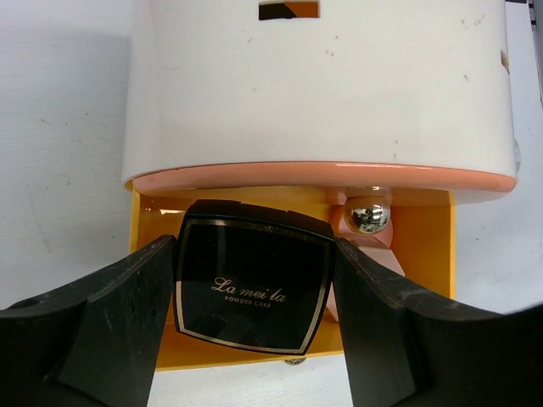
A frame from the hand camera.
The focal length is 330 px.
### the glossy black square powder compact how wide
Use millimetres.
62

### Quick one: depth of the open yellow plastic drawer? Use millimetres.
252

